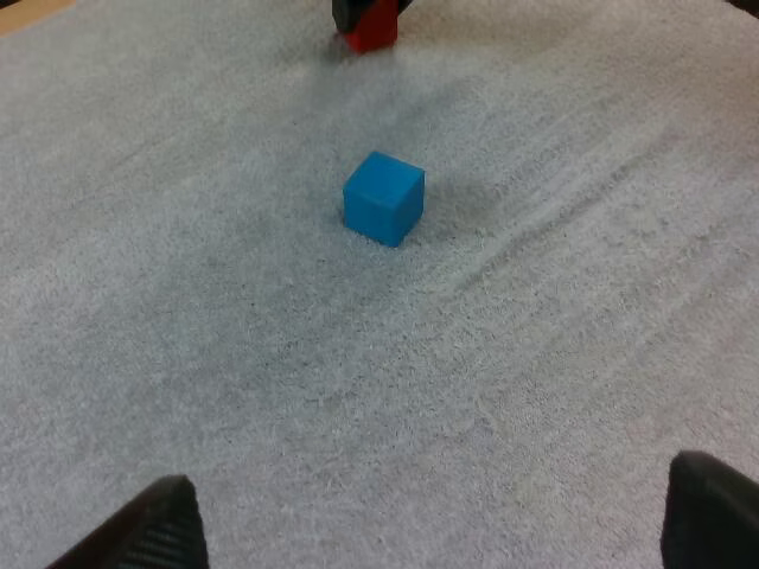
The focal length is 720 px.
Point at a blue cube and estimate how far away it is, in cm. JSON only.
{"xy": [383, 195], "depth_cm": 45.2}
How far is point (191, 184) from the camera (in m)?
0.512
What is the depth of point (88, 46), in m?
0.601
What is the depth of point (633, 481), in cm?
38.8
